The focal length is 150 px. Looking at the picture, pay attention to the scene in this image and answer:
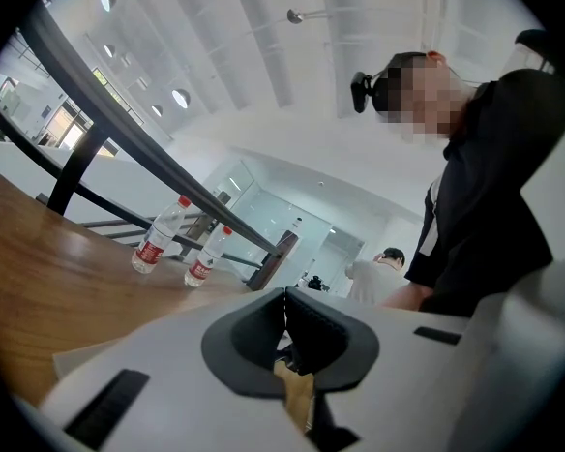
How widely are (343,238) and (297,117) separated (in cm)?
304.7

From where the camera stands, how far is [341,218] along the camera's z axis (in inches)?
138.39

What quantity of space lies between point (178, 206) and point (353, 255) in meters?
3.762

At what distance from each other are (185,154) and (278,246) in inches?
166.08

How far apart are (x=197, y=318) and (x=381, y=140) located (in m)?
2.782

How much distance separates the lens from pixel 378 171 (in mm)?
1686

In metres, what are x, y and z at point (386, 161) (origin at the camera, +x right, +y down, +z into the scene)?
(1.479, -0.922, 1.702)

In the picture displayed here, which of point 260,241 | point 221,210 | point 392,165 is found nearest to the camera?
point 221,210

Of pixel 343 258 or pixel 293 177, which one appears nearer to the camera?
pixel 343 258

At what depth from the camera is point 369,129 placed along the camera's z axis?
1.990m

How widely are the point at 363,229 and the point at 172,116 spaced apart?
6.876m

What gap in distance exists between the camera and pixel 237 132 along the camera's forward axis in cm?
301.3

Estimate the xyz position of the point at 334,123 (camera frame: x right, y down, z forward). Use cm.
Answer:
(94.3, -188.7, 225.3)

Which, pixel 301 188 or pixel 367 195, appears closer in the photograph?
pixel 367 195

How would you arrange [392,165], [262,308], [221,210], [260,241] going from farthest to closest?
1. [392,165]
2. [260,241]
3. [221,210]
4. [262,308]

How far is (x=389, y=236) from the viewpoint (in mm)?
2538

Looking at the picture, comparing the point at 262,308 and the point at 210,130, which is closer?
the point at 262,308

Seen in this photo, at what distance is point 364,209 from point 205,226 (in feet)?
11.712

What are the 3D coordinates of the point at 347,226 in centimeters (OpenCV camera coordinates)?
(161.0, 2.9, 341.0)

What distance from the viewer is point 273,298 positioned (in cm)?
9.3

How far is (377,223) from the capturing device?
10.526 feet

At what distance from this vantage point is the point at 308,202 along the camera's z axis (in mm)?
3911

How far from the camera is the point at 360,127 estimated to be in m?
2.060
